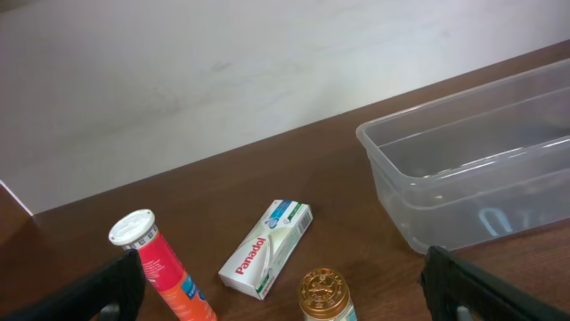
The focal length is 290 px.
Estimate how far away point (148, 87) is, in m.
0.546
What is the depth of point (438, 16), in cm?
56.3
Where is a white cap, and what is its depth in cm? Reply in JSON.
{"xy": [133, 227], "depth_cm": 20.1}
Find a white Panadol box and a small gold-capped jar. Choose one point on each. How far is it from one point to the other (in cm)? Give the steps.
White Panadol box: at (267, 248), depth ~ 30.5 cm
Small gold-capped jar: at (325, 292), depth ~ 21.2 cm
Gap across the image ~ 4.9 cm
Depth gap = 30.5 - 21.2 = 9.3 cm
Total distance = sqrt(gap across the image**2 + depth gap**2) = sqrt(4.9**2 + 9.3**2) = 10.5 cm
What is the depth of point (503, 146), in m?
0.358
